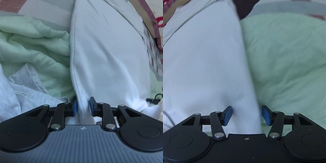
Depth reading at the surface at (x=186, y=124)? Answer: Relative to the camera, the surface at (x=186, y=124) sits at a depth of 0.068 metres.
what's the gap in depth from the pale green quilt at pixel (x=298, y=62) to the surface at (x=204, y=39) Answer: The depth of the surface at (x=204, y=39) exceeds that of the pale green quilt at pixel (x=298, y=62) by 0.071 metres.
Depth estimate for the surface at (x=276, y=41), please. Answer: From the look of it, the surface at (x=276, y=41) is 0.154 metres from the camera.
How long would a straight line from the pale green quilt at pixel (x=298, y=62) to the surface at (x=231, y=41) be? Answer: From the pale green quilt at pixel (x=298, y=62) to the surface at (x=231, y=41) it is 0.134 metres.
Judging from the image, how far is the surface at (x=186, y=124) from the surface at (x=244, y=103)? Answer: Straight-line distance, the surface at (x=186, y=124) to the surface at (x=244, y=103): 0.099 metres.
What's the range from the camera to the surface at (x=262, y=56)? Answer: In camera coordinates, the surface at (x=262, y=56) has a depth of 0.159 metres.
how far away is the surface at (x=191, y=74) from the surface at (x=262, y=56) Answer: Straight-line distance, the surface at (x=262, y=56) to the surface at (x=191, y=74): 0.170 metres.
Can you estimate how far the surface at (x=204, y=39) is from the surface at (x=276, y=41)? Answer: Taking depth into account, the surface at (x=276, y=41) and the surface at (x=204, y=39) are 0.172 metres apart.
